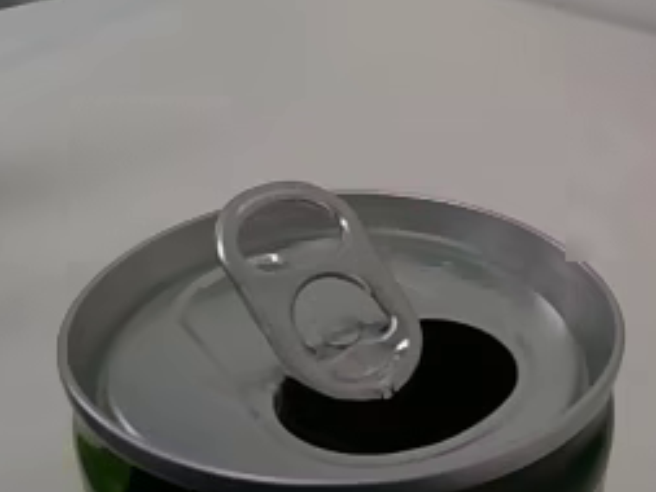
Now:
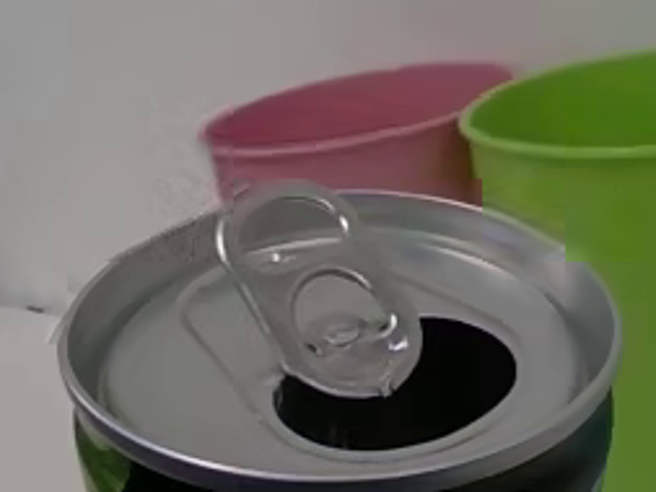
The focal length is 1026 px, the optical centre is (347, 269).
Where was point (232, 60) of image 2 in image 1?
out of view
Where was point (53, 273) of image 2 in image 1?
out of view
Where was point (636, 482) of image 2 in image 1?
out of view
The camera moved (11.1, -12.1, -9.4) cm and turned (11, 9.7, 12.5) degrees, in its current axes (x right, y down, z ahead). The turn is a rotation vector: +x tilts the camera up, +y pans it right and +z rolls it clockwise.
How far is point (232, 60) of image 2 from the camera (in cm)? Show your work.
Match in image 1: out of view, so can't triangulate
Estimated depth ≈ 69.2 cm
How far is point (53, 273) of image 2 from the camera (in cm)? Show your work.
Match in image 1: out of view, so can't triangulate
Estimated depth ≈ 95.8 cm
